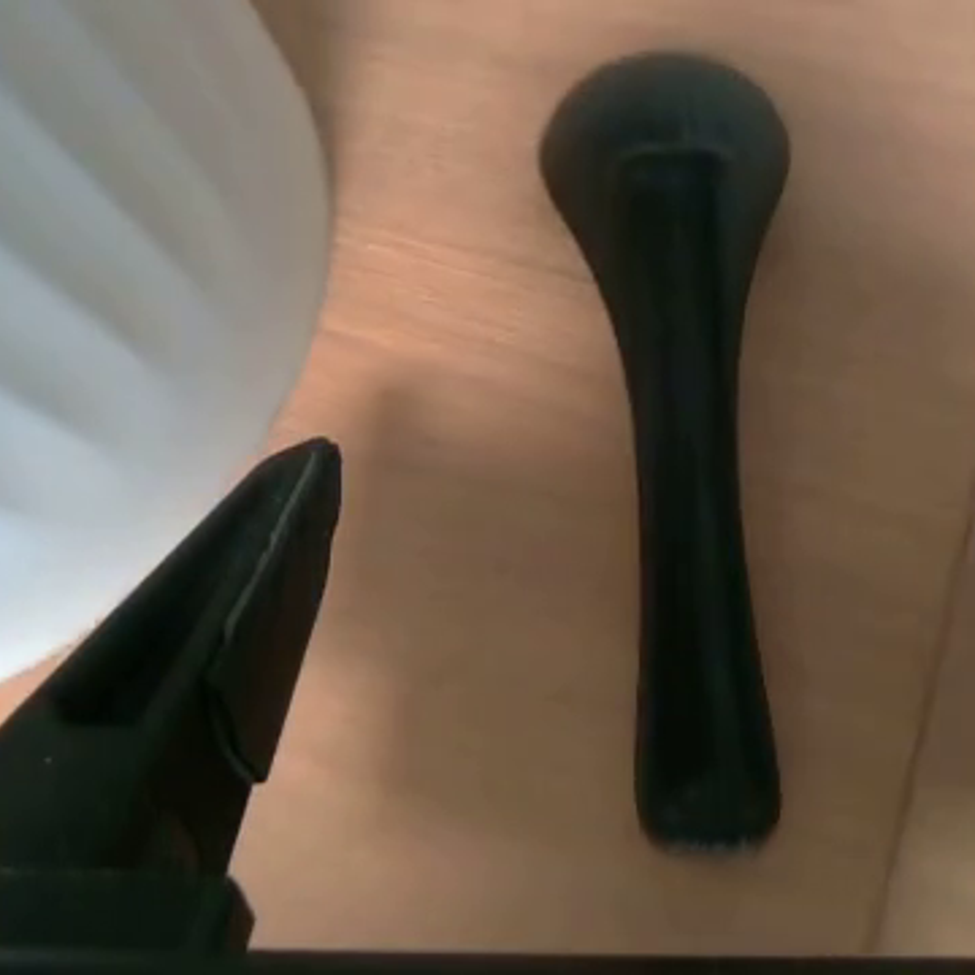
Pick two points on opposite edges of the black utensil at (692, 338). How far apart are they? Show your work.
Real size ≈ 14.2 cm
Endpoints: (650, 55), (766, 835)
Size in pixels = √((766 - 650)² + (835 - 55)²) = 789 px
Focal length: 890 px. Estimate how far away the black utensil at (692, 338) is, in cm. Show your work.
Distance = focal length · real size / size in pixels = 890 · 14.2 / 789 = 16.0 cm
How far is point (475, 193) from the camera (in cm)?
17.6
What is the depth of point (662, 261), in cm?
15.8
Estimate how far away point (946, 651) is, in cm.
14.8
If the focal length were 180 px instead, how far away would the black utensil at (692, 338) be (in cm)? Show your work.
Distance = focal length · real size / size in pixels = 180 · 14.2 / 789 = 3.2 cm
